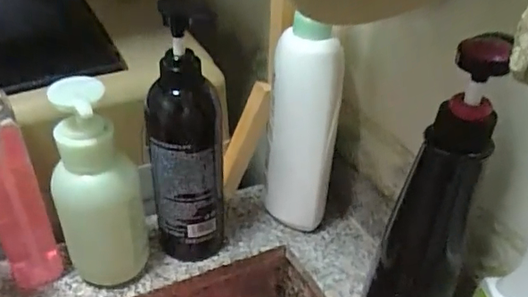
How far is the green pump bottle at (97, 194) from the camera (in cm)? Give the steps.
Edge pixels: (78, 76), (111, 287)
Physical size ≈ 18.6 cm
Size in pixels = √((111 - 78)² + (287 - 76)²) = 214 px
Focal length ≈ 520 px
Depth = focal length · physical size / size in pixels = 520 · 18.6 / 214 = 45.2 cm
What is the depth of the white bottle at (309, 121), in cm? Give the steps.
Edge pixels: (311, 18), (295, 229)
Physical size ≈ 21.4 cm
Size in pixels = √((311 - 295)² + (229 - 18)²) = 212 px
Depth = focal length · physical size / size in pixels = 520 · 21.4 / 212 = 52.5 cm
